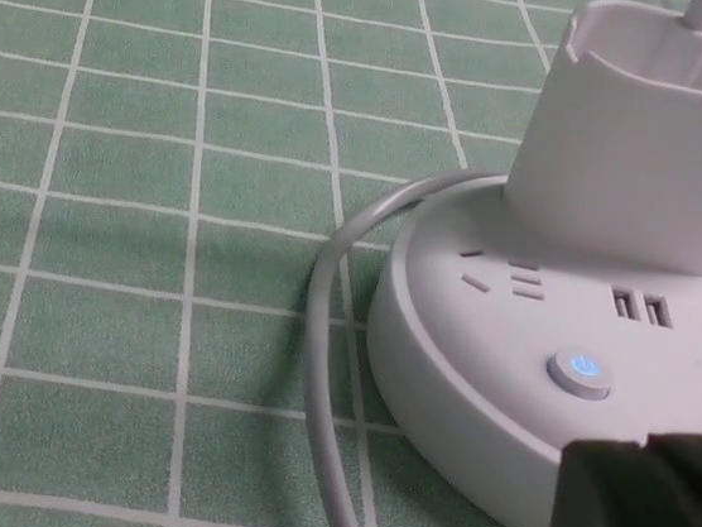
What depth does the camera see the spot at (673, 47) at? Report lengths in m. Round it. 0.35 m
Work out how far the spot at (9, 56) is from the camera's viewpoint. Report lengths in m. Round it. 0.45 m
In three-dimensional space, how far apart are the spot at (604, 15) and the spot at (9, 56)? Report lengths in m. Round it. 0.23 m
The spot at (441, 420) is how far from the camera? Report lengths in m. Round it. 0.31 m
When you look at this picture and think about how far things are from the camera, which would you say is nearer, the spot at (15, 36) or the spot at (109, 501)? The spot at (109, 501)
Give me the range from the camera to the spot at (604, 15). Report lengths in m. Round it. 0.34 m
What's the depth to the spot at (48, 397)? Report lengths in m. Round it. 0.31 m
